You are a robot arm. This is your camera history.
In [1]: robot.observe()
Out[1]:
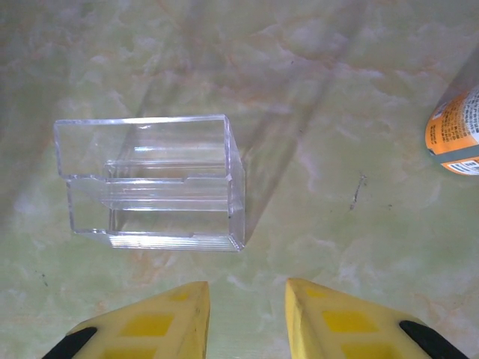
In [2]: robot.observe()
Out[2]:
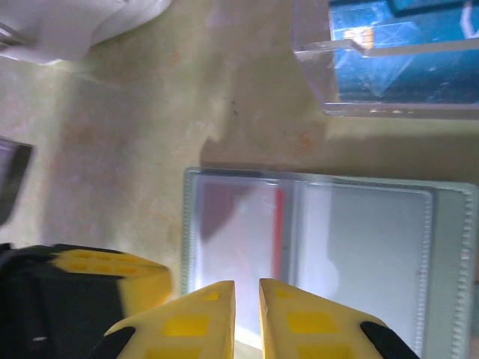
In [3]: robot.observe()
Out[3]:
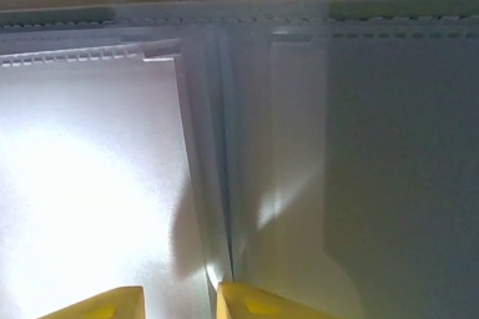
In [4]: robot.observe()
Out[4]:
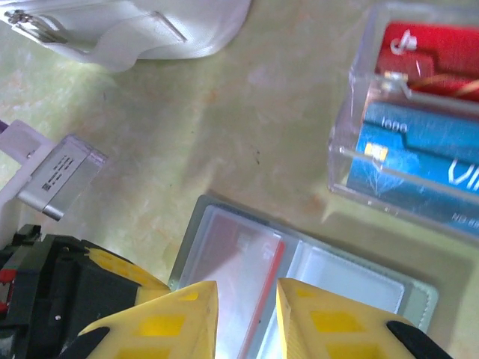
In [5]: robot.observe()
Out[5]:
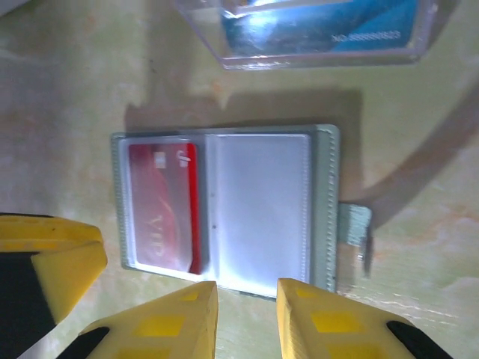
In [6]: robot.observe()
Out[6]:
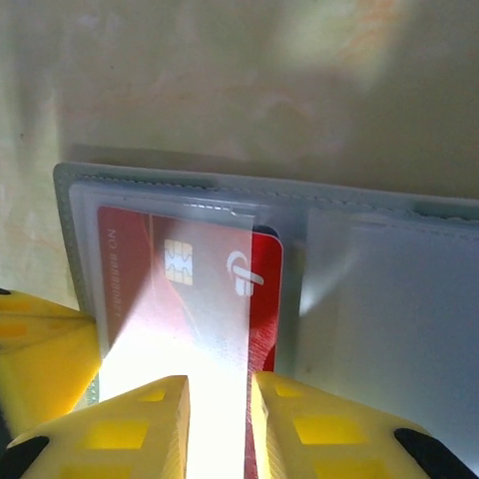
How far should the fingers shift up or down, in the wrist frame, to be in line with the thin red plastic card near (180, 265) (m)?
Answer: 0.025m up
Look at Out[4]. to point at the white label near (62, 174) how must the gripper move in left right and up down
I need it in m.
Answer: 0.093m left, 0.013m up
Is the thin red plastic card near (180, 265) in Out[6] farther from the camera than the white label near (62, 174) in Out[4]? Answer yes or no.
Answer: no
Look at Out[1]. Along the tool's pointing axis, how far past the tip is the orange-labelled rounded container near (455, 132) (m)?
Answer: 0.093m
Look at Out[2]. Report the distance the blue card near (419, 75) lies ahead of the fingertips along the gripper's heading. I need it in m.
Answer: 0.051m
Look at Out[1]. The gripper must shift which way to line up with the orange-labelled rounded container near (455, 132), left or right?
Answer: right
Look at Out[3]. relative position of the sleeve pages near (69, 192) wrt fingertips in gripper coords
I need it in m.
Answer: 0.024m left, 0.014m up, 0.018m forward
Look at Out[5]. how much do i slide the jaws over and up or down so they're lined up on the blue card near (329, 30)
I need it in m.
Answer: 0.038m right, 0.079m up
